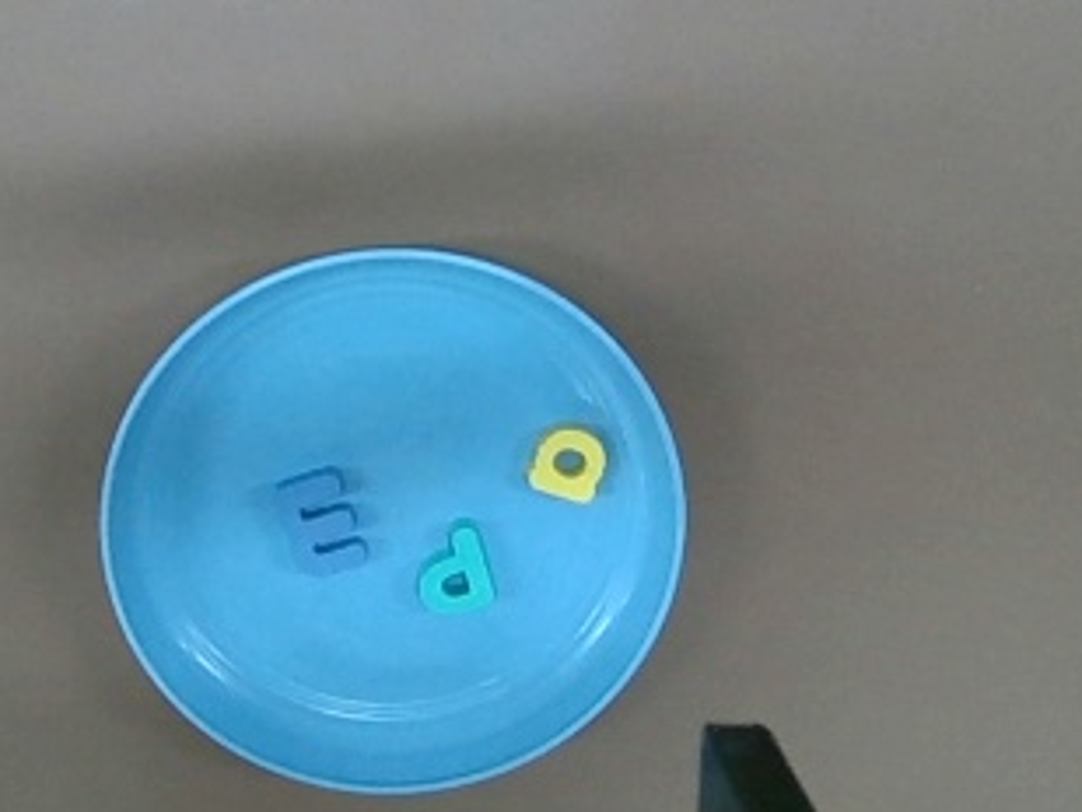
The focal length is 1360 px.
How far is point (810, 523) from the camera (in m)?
0.493
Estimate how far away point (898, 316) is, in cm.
47.7
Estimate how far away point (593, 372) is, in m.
0.465
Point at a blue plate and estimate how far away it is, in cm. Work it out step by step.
Pixel: (390, 526)
Opposite edges: (103, 521), (684, 521)
Apparent size = 684 - 103 = 581 px
Real size: about 19.7 cm
Depth = focal length * real size / apparent size = 1360 * 19.7 / 581 = 46.1 cm
